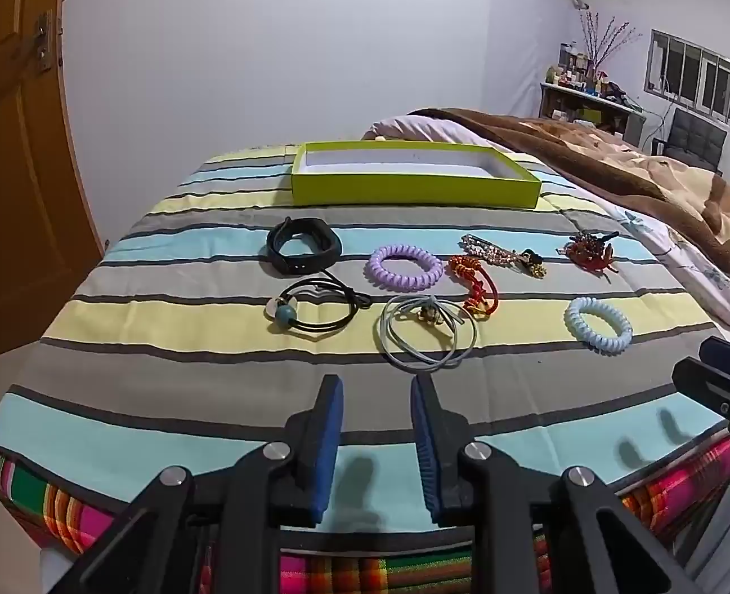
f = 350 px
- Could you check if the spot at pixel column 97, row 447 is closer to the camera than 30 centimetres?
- yes
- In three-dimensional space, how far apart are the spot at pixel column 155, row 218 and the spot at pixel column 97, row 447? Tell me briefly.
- 27.6 centimetres or so.
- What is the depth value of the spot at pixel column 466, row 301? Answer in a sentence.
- Its depth is about 21.8 centimetres.
